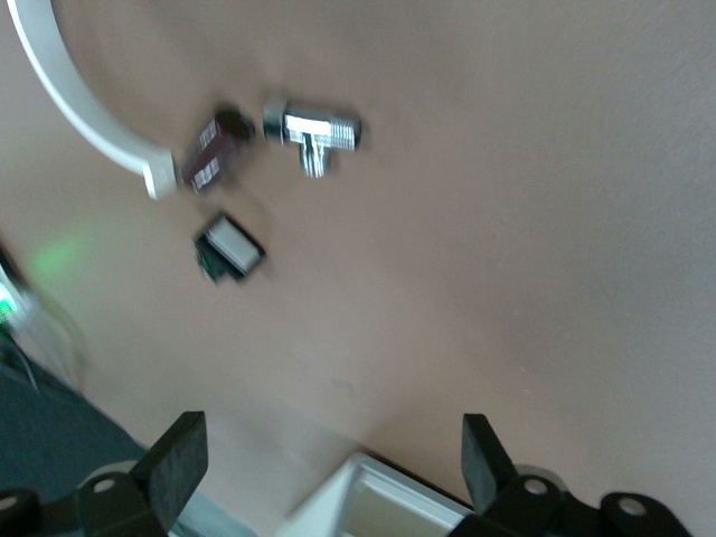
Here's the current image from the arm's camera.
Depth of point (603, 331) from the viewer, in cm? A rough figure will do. 30
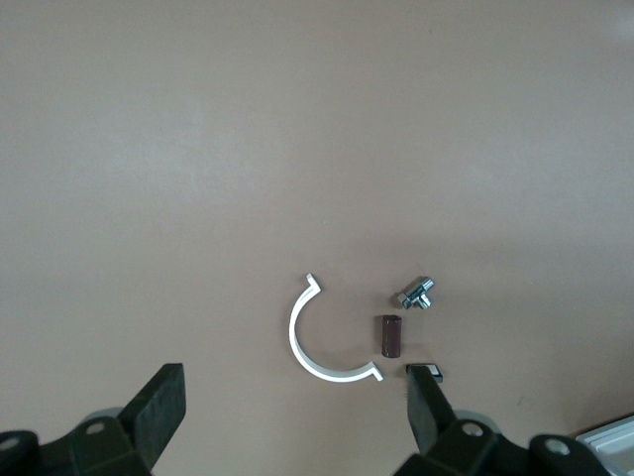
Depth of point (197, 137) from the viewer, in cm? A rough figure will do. 57
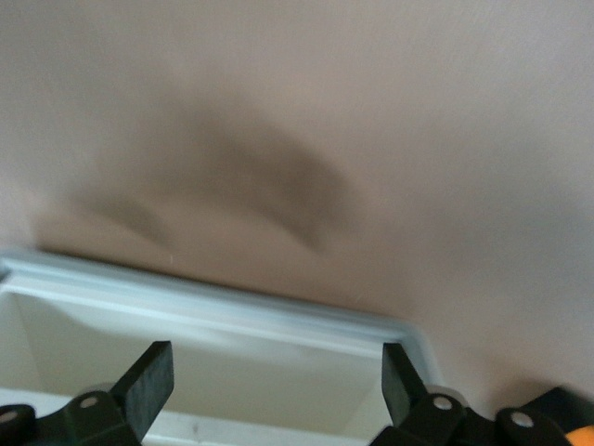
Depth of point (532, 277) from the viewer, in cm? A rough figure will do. 22
